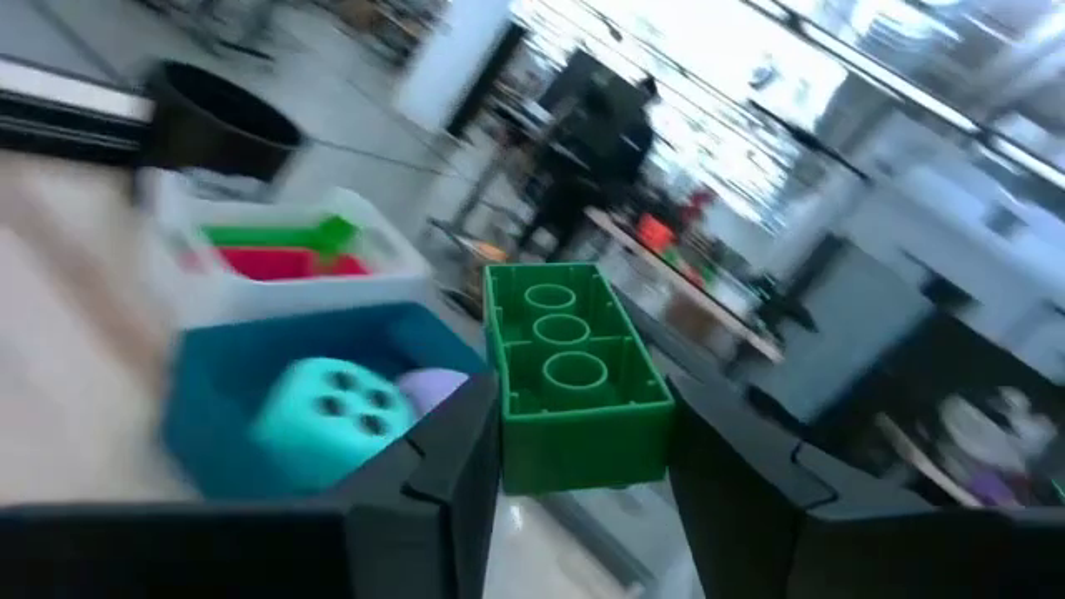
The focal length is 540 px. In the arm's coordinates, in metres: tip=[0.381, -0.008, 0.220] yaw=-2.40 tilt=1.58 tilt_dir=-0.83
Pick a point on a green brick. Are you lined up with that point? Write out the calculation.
Green brick: at (569, 366)
Spot straight below the gripper: (585, 393)
Error right in the image ≈ -0.006 m
Error up in the image ≈ 0.001 m
Image right, in the arm's axes = (cos(yaw), sin(yaw)) = (cos(-2.40), sin(-2.40)) = (-0.737, -0.675)
Image up, in the arm's axes = (-sin(yaw), cos(yaw)) = (0.675, -0.737)
Move = error right × image right + error up × image up = -0.006 × (-0.737, -0.675) + 0.001 × (0.675, -0.737) = (0.005, 0.003) m
Target = tip + move = (0.381, -0.008) + (0.005, 0.003) = (0.386, -0.005) m
Distance to move = √(0.005² + 0.003²) = 0.006 m
Lined up (within 0.02 m)? 0.006 < 0.02, so yes
